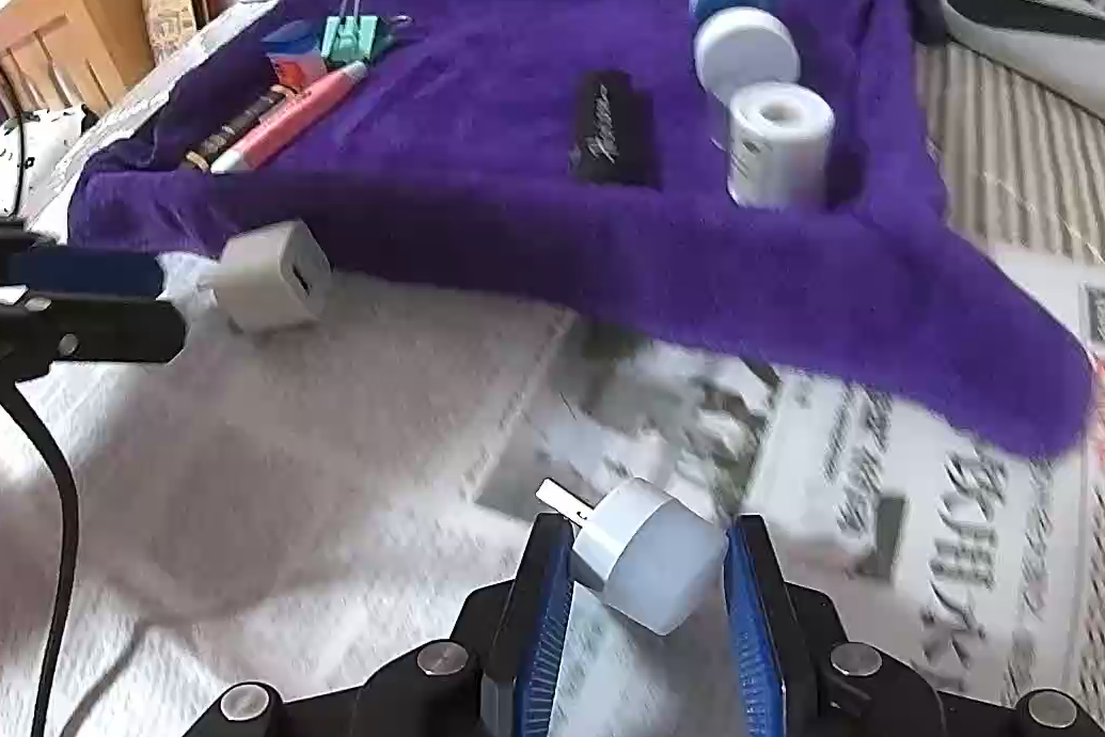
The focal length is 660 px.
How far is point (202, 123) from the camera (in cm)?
25.7
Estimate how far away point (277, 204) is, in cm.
18.1
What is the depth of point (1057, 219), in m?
0.192
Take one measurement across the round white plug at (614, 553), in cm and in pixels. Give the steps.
Actual size ≈ 2.1 cm
Opposite edges: (592, 590), (655, 489)
Size in pixels = sqrt((655 - 592)^2 + (590 - 489)^2) = 119 px
